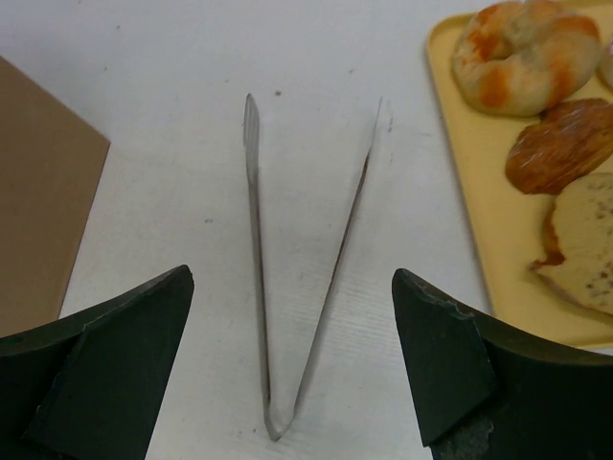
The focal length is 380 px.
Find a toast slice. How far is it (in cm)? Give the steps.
Location: (578, 227)
Endpoints: (571, 183), (571, 301)
Apparent size = 301 - 183 = 118 px
Real size ≈ 8.8 cm
Depth = focal length × real size / apparent size = 380 × 8.8 / 118 = 28.3 cm
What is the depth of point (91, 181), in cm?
34.2
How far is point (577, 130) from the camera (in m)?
0.285
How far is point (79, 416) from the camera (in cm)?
7.8
